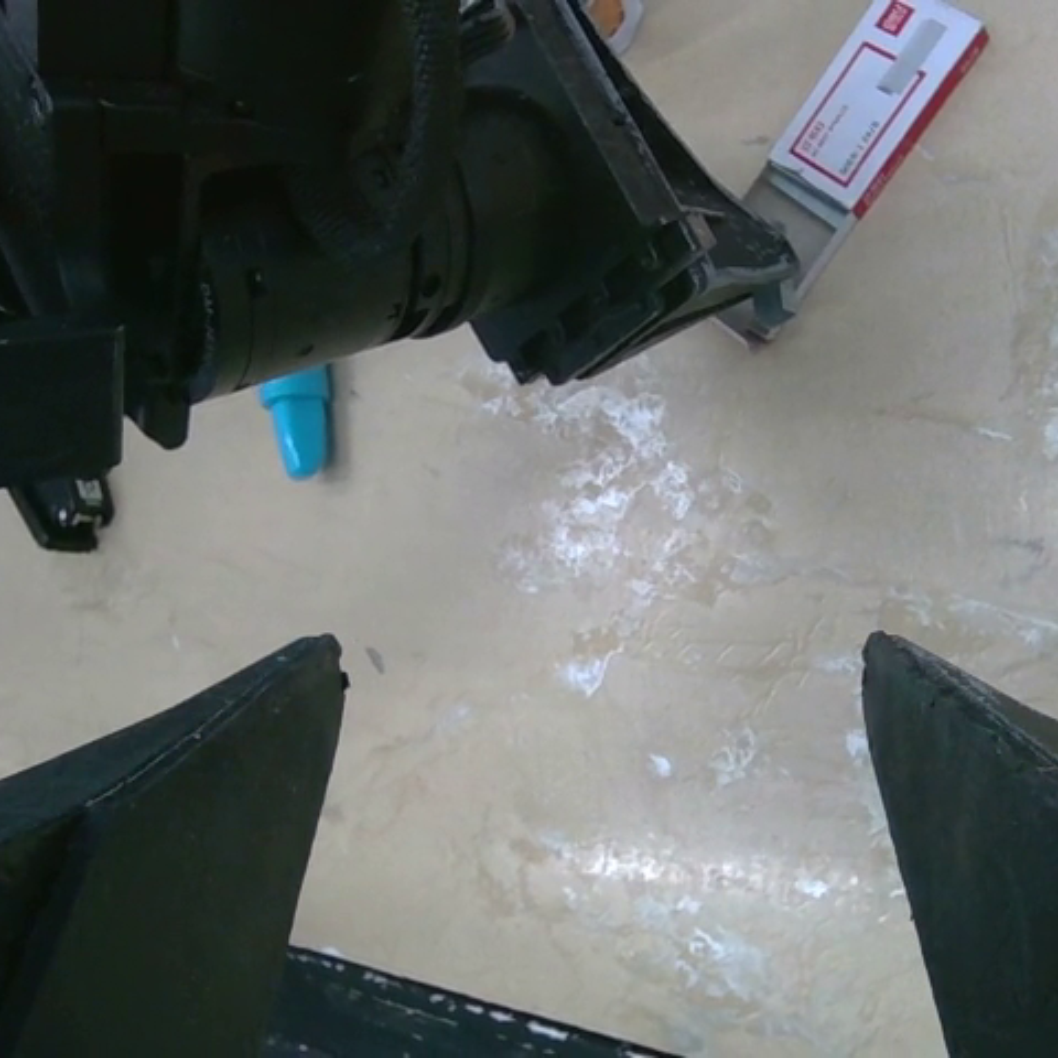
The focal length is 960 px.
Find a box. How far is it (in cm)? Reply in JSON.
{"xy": [913, 45], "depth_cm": 31.3}
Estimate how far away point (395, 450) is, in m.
0.438
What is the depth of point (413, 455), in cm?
43.3
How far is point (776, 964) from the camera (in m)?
0.338
